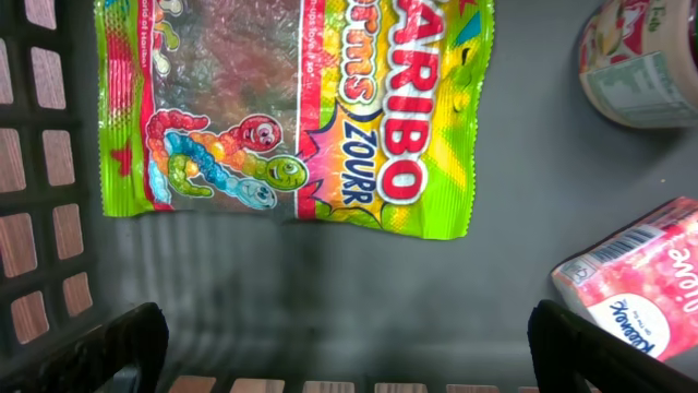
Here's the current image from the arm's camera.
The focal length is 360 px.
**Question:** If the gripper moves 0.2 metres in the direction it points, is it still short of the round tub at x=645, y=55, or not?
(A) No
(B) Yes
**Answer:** (A) No

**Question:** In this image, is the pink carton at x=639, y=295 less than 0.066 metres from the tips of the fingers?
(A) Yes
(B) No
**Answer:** (B) No

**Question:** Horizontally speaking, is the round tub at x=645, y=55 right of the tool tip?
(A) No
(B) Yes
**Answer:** (B) Yes

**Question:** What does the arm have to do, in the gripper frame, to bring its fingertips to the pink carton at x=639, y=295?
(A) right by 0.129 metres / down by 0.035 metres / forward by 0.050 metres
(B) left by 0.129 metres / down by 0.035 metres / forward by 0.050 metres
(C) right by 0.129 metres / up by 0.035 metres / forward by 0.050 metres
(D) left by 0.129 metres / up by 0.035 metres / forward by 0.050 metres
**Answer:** (A) right by 0.129 metres / down by 0.035 metres / forward by 0.050 metres

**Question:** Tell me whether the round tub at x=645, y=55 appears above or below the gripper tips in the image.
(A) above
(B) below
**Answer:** (A) above

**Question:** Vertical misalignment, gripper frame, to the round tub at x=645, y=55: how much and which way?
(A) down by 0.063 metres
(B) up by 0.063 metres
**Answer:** (B) up by 0.063 metres

